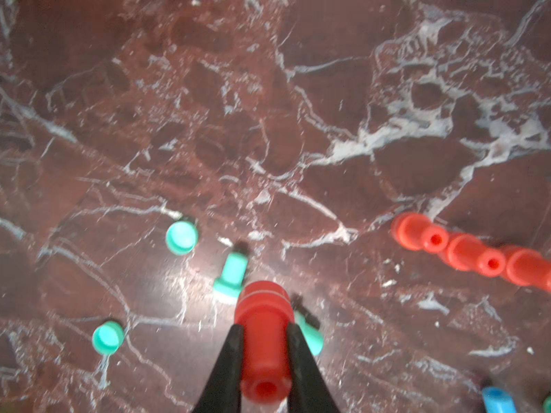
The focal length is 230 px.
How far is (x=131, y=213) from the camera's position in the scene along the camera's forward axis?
20.6cm

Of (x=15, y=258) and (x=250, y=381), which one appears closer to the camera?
(x=250, y=381)

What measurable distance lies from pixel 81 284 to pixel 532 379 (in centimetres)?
40.6

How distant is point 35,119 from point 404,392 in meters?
0.405

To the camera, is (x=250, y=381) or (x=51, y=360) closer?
(x=250, y=381)

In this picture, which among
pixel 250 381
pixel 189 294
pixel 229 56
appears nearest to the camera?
pixel 250 381

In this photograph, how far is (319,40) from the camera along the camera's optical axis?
0.611ft

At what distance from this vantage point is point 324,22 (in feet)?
0.606

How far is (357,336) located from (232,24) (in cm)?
26.9

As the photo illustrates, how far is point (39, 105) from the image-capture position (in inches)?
7.85

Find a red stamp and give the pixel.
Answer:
[262, 343]

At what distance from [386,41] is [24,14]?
0.313 metres

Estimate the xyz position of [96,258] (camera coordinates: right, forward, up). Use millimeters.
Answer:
(-171, 212, -46)

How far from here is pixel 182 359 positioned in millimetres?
218

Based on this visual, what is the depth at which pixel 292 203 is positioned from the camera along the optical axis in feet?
0.655

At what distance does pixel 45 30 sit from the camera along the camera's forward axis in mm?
193

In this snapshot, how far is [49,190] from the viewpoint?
207 millimetres

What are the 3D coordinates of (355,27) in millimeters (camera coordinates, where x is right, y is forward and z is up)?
(62, 184, 132)
